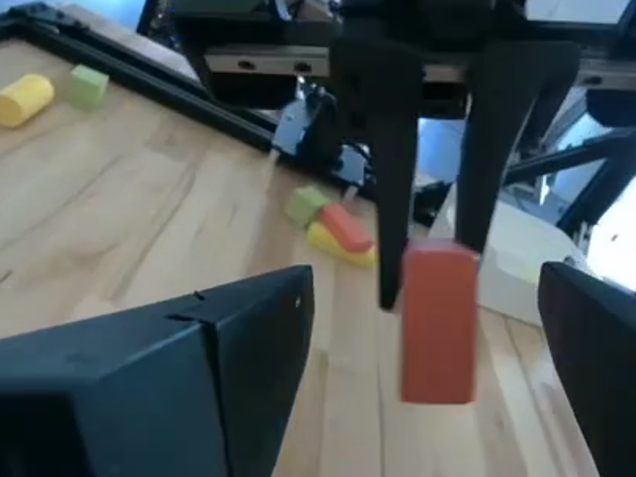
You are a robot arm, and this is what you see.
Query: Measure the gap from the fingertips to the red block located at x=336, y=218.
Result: ~425 mm.
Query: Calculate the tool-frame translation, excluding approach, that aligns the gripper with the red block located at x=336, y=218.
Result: 59 mm to the left, 144 mm down.
